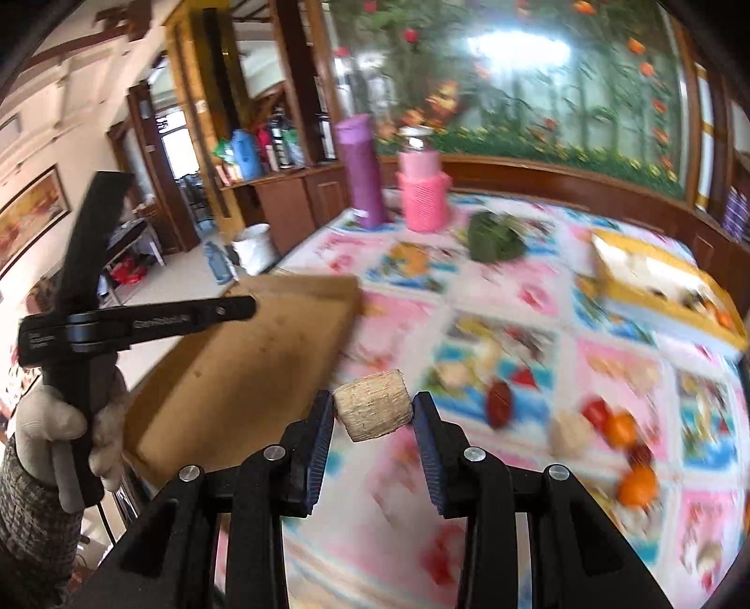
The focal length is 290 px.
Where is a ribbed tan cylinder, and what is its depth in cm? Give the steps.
Pixel: (374, 411)
Edge pixels: (337, 419), (408, 393)
Size in pixels = sqrt((408 - 337)^2 + (419 - 393)^2) = 76 px
Real size ≈ 3.2 cm
Depth = focal length * real size / size in pixels = 290 * 3.2 / 76 = 12.2 cm
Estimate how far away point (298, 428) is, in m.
0.095
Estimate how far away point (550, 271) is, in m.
0.353
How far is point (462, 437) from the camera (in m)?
0.085
